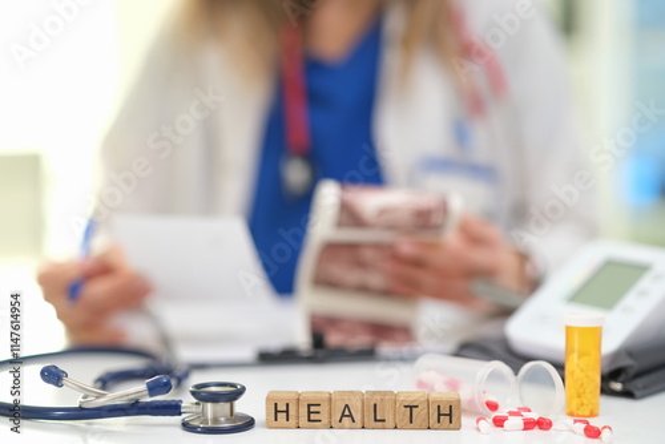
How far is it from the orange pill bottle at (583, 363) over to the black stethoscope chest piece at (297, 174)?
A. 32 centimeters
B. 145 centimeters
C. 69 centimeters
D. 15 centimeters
C. 69 centimeters
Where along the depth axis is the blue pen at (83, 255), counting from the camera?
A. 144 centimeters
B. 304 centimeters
A. 144 centimeters
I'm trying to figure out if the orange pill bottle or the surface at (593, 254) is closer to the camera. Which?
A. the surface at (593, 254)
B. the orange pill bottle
B. the orange pill bottle
